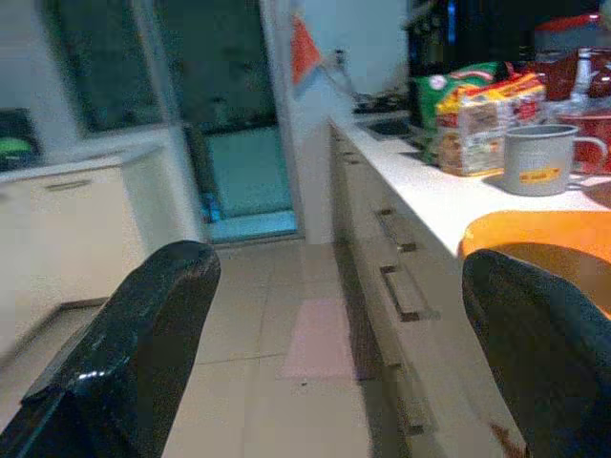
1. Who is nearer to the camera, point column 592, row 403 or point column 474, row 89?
Point column 592, row 403.
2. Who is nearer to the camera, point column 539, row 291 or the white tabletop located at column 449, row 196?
Point column 539, row 291.
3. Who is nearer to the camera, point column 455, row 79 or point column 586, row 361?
Point column 586, row 361.
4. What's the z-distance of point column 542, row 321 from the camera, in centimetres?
Roughly 7.0 cm.
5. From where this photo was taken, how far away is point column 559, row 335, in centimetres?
Roughly 6.5 cm.
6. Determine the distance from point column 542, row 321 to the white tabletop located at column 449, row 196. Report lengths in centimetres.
Roughly 50.2 cm.
